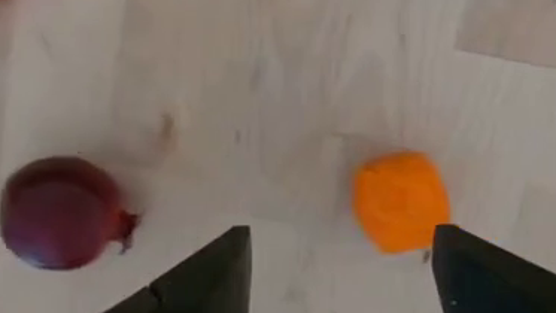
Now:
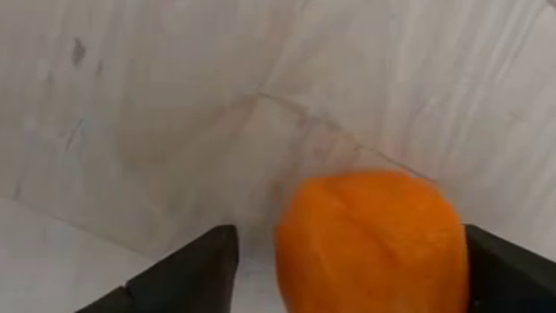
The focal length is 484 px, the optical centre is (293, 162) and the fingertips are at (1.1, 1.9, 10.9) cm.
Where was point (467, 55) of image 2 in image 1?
[421, 89]
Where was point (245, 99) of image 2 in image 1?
[316, 137]
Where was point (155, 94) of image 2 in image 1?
[275, 145]
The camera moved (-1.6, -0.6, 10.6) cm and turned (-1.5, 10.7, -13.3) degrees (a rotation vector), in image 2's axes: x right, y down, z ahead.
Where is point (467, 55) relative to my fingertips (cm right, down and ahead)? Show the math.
Match in image 1: (421, 89)
Lens distortion: small
Without the rotation = (421, 89) rotated by (1.5, -10.7, 13.3) degrees = (343, 99)
Shift in x = 343 - 467 = -124 px
Pixels from centre = 343 - 293 = 50 px
Depth = (focal length * move right - pixels from centre * move ahead) / shift = (484 * (-1.6) - 50 * 10.6) / (-124) = (-774.4 - 530) / (-124) = -1304.4 / (-124) = 10.5 cm
Right of the camera = (x - centre x) * depth / focal length = (467 - 293) * 10.5 / 484 = 3.8 cm
Down from the camera = (y - centre y) * depth / focal length = (55 - 162) * 10.5 / 484 = -2.3 cm
From the fingertips = (right, down, depth) - fingertips = (3.8, -2.3, 10.5) - (1.1, 1.9, 10.9) = (2.7, -4.2, -0.4) cm
Between the fingers? no
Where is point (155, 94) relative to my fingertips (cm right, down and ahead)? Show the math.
Match in image 1: (275, 145)
Lens distortion: small
Without the rotation = (275, 145) rotated by (1.5, -10.7, 13.3) degrees = (190, 117)
Shift in x = 190 - 155 = 35 px
Pixels from centre = 190 - 293 = -103 px
Depth = (focal length * move right - pixels from centre * move ahead) / shift = (484 * (-1.6) - (-103) * 10.6) / 35 = (-774.4 - (-1091.8)) / 35 = 317.4 / 35 = 9.1 cm
Right of the camera = (x - centre x) * depth / focal length = (155 - 293) * 9.1 / 484 = -2.6 cm
Down from the camera = (y - centre y) * depth / focal length = (94 - 162) * 9.1 / 484 = -1.3 cm
From the fingertips = (right, down, depth) - fingertips = (-2.6, -1.3, 9.1) - (1.1, 1.9, 10.9) = (-3.7, -3.2, -1.8) cm
Between the fingers? no
